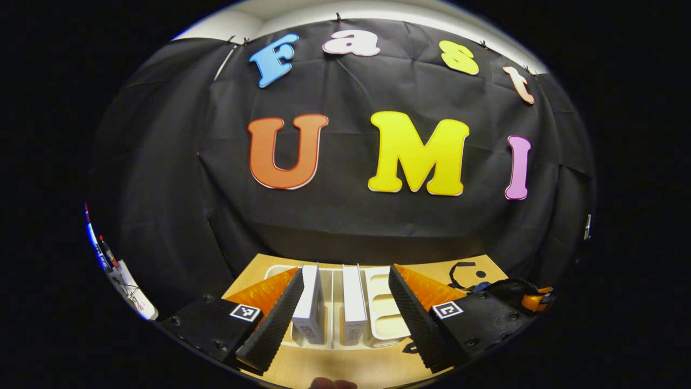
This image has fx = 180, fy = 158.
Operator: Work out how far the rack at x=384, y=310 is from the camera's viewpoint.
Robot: 26 cm
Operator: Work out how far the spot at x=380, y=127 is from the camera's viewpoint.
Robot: 46 cm
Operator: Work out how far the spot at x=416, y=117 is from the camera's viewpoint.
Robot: 44 cm
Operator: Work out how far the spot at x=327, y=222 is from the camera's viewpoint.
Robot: 56 cm
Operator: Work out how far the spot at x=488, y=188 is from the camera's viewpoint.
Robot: 46 cm
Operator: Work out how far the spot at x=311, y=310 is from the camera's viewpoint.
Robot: 19 cm
